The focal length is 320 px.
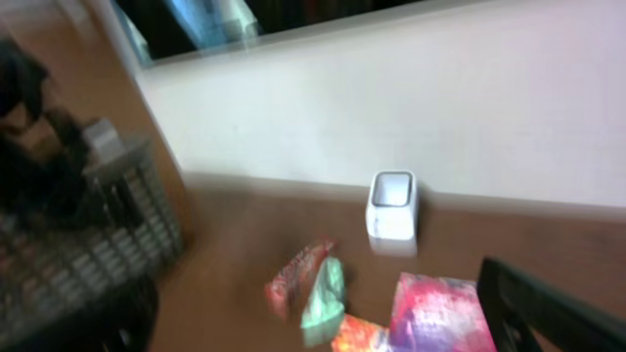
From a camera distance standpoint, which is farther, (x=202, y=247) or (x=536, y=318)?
(x=202, y=247)

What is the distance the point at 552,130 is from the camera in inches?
20.38

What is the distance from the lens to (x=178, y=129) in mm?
1025

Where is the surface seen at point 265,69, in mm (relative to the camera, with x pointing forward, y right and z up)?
(731, -103, 242)

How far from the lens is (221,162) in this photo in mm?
1006

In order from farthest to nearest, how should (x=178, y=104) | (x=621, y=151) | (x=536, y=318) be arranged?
1. (x=178, y=104)
2. (x=621, y=151)
3. (x=536, y=318)

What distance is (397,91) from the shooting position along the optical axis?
1.994 ft

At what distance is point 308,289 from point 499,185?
417 millimetres

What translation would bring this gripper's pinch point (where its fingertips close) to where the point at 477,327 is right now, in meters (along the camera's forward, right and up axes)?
(0.272, 0.196, -0.143)

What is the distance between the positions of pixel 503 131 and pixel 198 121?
0.790m

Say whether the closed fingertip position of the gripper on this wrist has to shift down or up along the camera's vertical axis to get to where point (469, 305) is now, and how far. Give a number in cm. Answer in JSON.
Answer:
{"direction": "down", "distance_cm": 12.8}

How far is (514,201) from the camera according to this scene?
0.604 metres

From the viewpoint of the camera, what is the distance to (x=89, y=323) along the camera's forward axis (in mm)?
66

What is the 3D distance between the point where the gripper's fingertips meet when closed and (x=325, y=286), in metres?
0.431

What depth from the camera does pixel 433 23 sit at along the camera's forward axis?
518mm

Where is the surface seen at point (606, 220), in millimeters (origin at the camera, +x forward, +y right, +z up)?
(516, 487, -75)

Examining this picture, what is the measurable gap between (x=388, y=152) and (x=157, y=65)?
0.716m

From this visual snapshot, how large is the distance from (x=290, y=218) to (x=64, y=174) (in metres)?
0.496

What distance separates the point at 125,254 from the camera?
0.608 metres

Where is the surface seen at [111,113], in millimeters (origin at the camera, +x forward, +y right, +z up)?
(989, -622, 191)

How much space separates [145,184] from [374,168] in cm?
48.5

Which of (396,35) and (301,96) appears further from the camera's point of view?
(301,96)

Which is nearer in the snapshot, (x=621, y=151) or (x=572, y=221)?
(x=621, y=151)

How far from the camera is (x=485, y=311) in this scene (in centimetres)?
9.2

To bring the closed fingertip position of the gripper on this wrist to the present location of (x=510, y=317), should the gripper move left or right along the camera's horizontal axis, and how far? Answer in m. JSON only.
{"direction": "right", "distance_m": 0.052}

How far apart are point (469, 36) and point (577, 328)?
54.8cm

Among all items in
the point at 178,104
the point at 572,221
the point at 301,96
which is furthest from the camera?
the point at 178,104
